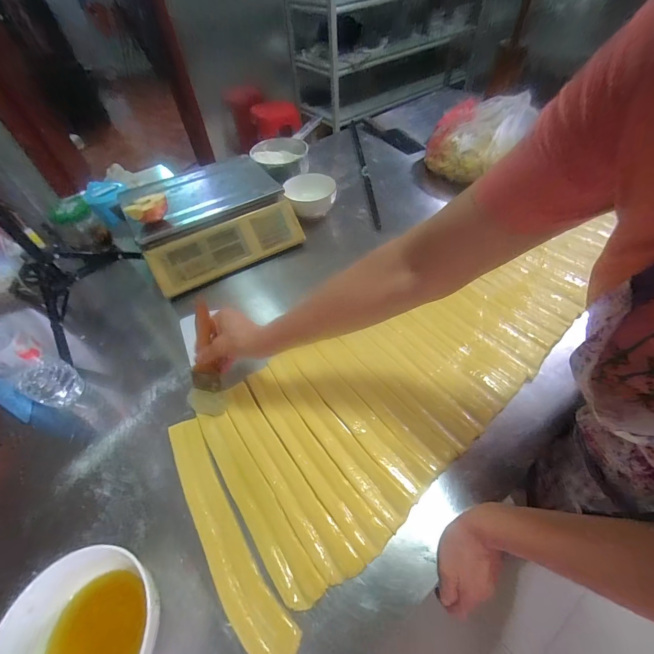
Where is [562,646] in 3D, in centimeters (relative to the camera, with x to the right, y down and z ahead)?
(65.3, 88.9, 89.8)

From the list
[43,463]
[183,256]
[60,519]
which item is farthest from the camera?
[183,256]

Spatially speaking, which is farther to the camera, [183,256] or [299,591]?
[183,256]

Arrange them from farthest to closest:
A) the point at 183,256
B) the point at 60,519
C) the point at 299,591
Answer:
the point at 183,256, the point at 60,519, the point at 299,591

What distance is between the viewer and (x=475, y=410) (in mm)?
487

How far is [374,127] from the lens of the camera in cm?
112.5

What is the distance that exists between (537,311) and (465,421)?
11.09 inches

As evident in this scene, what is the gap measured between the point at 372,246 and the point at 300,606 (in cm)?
68.1

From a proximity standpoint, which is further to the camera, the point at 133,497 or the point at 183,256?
the point at 183,256

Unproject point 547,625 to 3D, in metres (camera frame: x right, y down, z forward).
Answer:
(0.630, 0.852, 0.920)

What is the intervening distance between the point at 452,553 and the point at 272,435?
27.2cm

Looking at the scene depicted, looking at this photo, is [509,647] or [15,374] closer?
[15,374]

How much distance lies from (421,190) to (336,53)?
190.9 cm

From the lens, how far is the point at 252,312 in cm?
71.3

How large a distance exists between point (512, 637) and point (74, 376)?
4.317ft

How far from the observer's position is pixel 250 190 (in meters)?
0.770

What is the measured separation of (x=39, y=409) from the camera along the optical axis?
54.4 centimetres

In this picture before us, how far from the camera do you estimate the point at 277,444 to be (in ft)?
1.578

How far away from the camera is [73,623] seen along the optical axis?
0.330 meters

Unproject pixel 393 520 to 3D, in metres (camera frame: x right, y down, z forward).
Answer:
(0.084, 0.243, 0.407)

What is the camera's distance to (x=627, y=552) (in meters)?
0.260

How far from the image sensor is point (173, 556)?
40.3 centimetres

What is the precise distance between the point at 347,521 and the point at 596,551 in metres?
0.252
